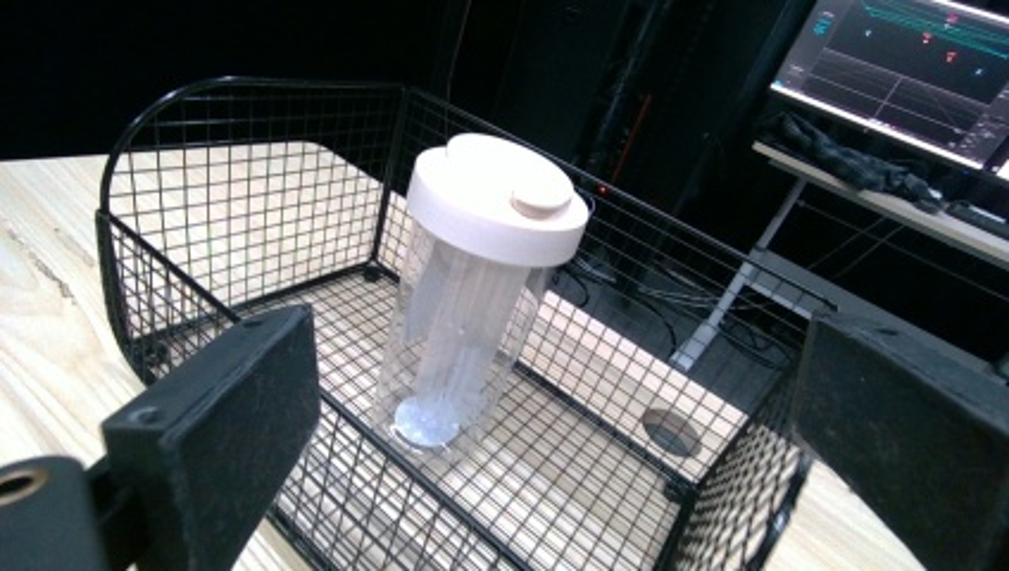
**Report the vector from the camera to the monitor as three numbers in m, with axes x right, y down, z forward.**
(1.148, -0.643, 1.502)

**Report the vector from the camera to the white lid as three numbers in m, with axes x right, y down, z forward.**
(-0.005, -0.036, 0.217)

